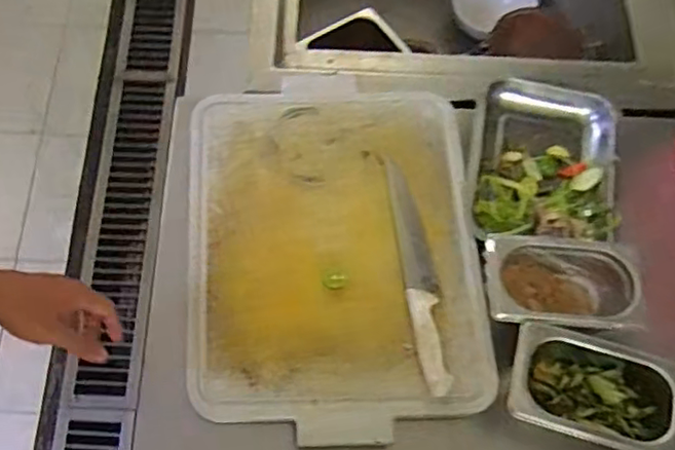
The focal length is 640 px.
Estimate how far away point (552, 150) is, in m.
0.804
